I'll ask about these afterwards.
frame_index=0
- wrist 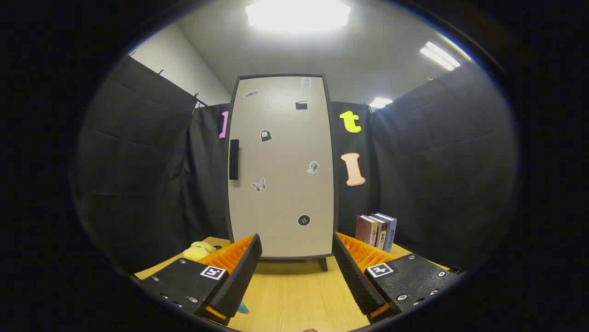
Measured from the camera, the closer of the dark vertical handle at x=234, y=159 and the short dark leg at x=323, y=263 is the dark vertical handle.
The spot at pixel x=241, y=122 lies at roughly 48.1 cm from the camera.
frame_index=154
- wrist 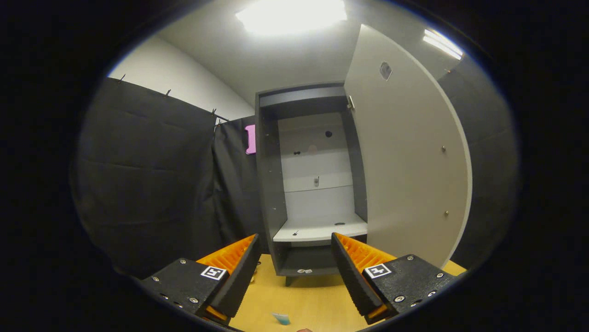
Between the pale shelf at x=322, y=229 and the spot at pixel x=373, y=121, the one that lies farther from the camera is the pale shelf at x=322, y=229.
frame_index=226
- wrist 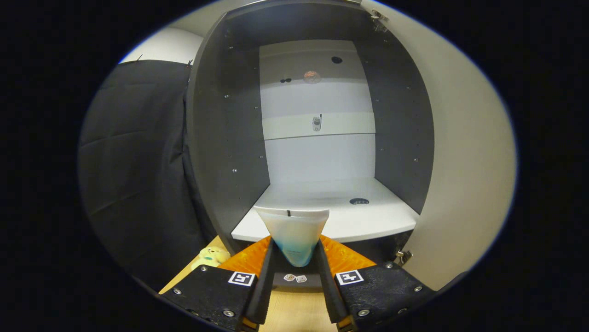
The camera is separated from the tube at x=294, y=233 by 10.7 cm.
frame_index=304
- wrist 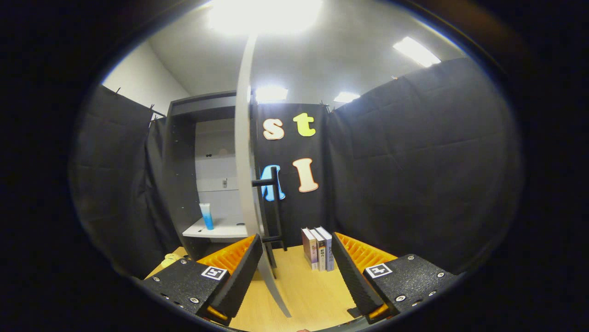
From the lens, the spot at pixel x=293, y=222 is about 124.1 cm away.
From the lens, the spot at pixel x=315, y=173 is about 134.3 cm away.
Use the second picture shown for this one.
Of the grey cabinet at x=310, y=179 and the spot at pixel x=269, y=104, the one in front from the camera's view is the spot at pixel x=269, y=104.
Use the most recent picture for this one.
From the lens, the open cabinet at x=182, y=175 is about 55.1 cm away.
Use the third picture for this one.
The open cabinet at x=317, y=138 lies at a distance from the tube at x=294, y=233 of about 36.8 cm.
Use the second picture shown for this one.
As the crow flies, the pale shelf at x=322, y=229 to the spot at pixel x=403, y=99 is 52.4 cm.
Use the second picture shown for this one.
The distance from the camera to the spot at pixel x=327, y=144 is 75.5 cm.
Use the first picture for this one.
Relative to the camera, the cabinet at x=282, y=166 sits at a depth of 47.3 cm.
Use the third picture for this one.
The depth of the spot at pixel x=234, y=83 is 24.9 cm.
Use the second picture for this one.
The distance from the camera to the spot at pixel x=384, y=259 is 8.1 cm.
